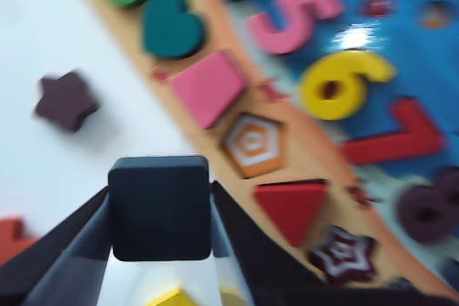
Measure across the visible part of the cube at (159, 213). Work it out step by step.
Real span ≈ 3.4 cm
Edge pixels: (158, 156), (161, 261)
Span in the image = √((161 − 158)² + (261 − 156)²) = 105 px
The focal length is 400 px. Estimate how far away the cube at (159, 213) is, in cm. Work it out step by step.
Distance from the camera = focal length × real span ÷ span in the image = 400 × 3.4 ÷ 105 = 13.0 cm
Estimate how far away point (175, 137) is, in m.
0.225
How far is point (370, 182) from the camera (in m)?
0.197
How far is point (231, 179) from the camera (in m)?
0.220
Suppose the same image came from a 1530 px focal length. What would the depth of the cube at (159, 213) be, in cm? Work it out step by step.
Distance from the camera = focal length × real span ÷ span in the image = 1530 × 3.4 ÷ 105 = 49.5 cm
